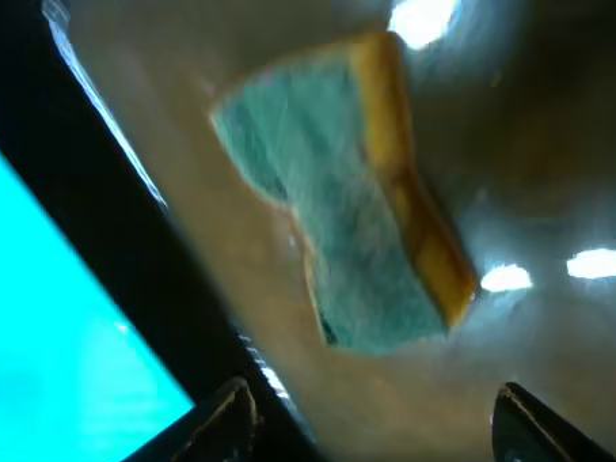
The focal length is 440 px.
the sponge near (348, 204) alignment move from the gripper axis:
left 0.3 in, up 1.1 in
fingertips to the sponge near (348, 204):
2.2 in
